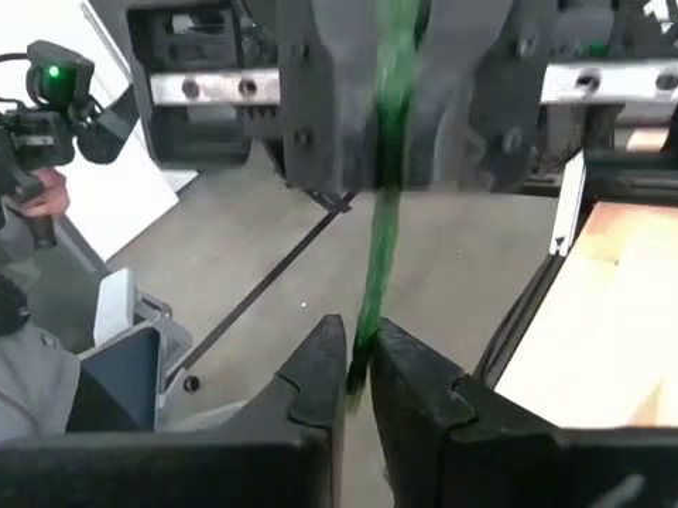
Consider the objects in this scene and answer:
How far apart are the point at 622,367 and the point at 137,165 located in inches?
119.74

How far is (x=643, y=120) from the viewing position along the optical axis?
13.6cm

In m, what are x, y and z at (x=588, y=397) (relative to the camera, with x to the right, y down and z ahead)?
(0.224, 0.129, 0.419)

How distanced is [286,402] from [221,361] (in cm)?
184.9

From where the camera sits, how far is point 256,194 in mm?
2898

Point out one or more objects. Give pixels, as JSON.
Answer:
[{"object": "green stalk", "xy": [369, 318]}]

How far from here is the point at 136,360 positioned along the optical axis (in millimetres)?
1156

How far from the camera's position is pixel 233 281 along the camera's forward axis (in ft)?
7.311

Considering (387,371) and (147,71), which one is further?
(147,71)

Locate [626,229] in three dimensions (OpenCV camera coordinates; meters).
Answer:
(0.338, -0.029, 0.552)

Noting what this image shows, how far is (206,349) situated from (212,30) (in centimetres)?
189.9

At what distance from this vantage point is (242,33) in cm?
14.3

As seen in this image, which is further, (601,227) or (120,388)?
(120,388)

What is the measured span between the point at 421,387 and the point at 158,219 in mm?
3359

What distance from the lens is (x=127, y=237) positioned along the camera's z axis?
296.8 cm

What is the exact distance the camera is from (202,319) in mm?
2073

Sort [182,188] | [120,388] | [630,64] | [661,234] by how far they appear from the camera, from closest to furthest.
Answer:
[630,64] < [661,234] < [120,388] < [182,188]

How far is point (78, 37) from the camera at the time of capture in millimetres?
2554
